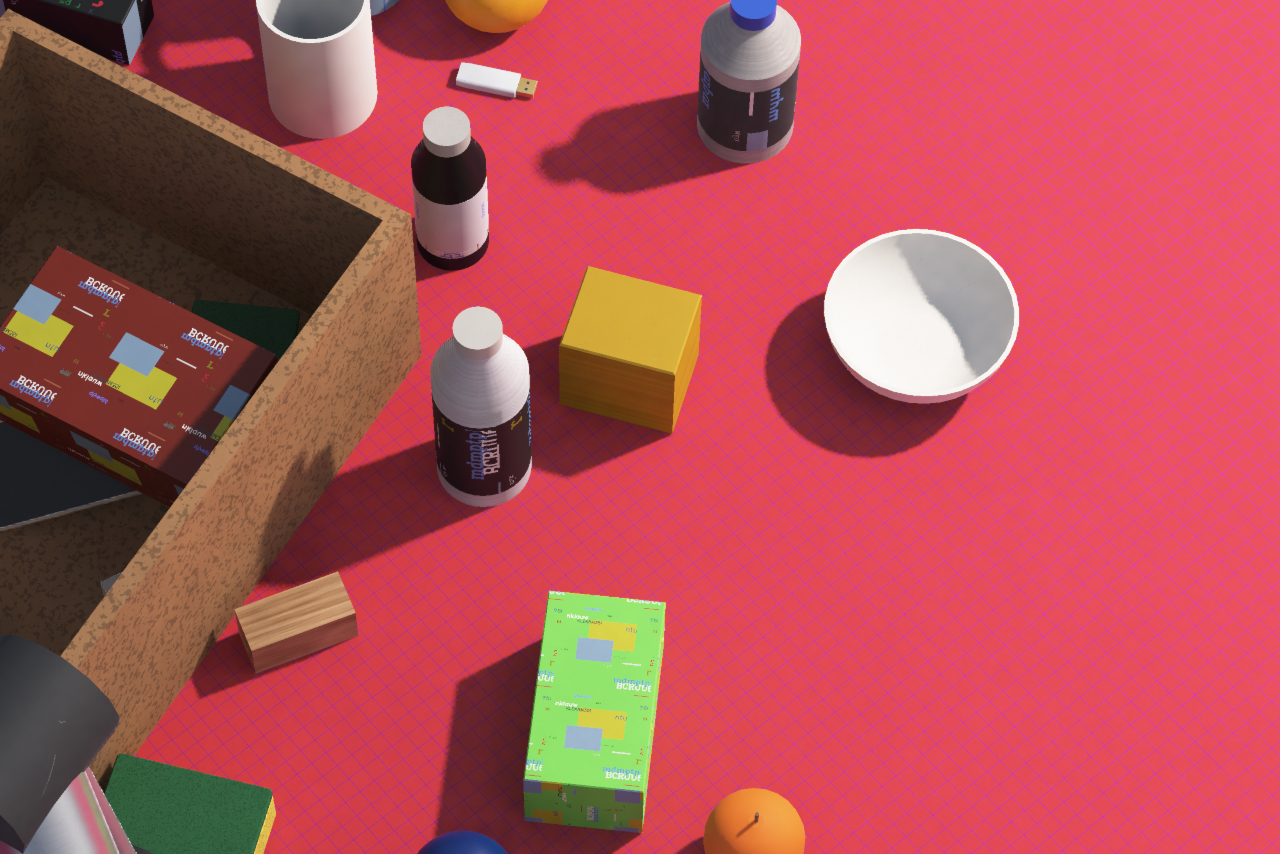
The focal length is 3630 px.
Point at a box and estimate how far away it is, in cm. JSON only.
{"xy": [122, 376], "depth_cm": 222.6}
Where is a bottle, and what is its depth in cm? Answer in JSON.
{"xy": [450, 192], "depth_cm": 231.8}
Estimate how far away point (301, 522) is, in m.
2.305
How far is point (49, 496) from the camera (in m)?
2.290
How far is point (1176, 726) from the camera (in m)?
2.245
